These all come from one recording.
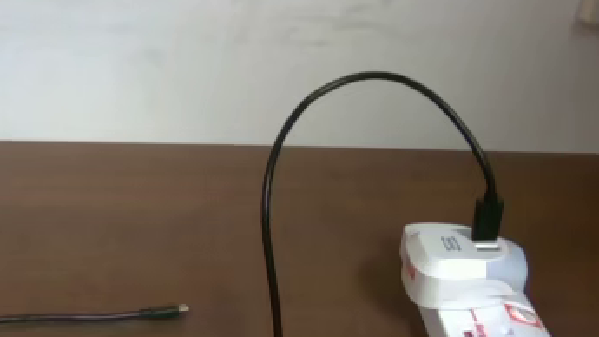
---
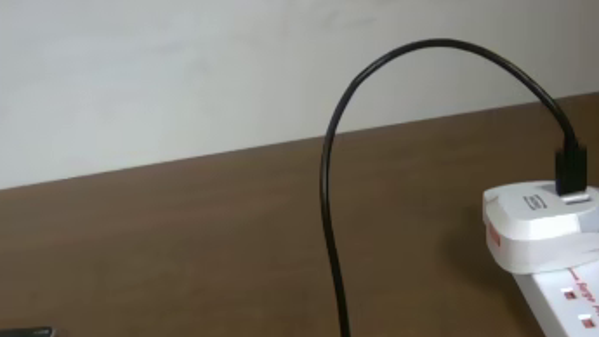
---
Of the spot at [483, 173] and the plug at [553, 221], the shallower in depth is the plug at [553, 221].
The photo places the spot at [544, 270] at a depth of 0.333 m.
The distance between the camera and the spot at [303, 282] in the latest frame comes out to 0.403 m.
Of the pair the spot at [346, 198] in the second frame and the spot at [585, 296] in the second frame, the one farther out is the spot at [346, 198] in the second frame.
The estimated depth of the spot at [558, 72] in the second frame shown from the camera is 0.617 m.
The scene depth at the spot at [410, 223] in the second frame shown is 0.453 m.
